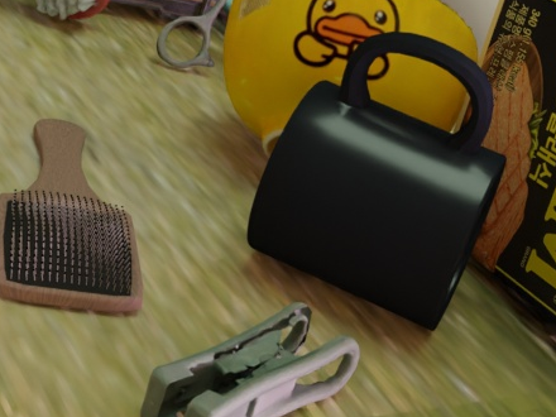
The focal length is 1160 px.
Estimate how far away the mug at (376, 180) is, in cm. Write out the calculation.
Opposite edges: (443, 43), (332, 284)
Physical span ≈ 10.1 cm
Apparent span = √((443 - 332)² + (284 - 43)²) = 265 px
Distance from the camera = focal length · physical span / apparent span = 1160 · 10.1 / 265 = 44.2 cm
